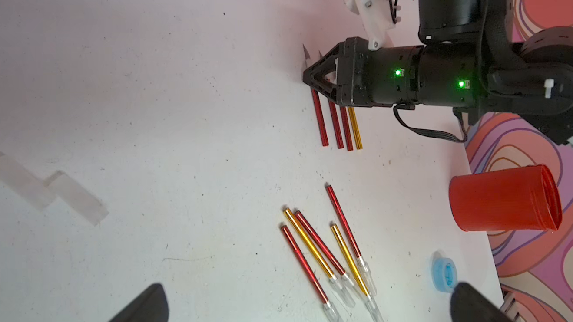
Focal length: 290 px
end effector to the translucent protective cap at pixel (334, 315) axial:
142 millimetres.
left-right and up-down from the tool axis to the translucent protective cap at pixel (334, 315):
Right 29 millimetres, down 224 millimetres.
